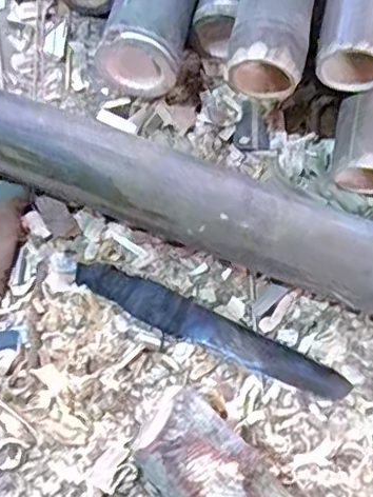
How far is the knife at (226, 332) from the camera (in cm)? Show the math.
Edges: (75, 267), (345, 396)
True size across the view ≈ 26.9 cm
Size in pixels = √((345 − 75)² + (396 − 267)²) = 299 px
Focal length ≈ 620 px
Distance = focal length × true size / size in pixels = 620 × 26.9 / 299 = 55.8 cm
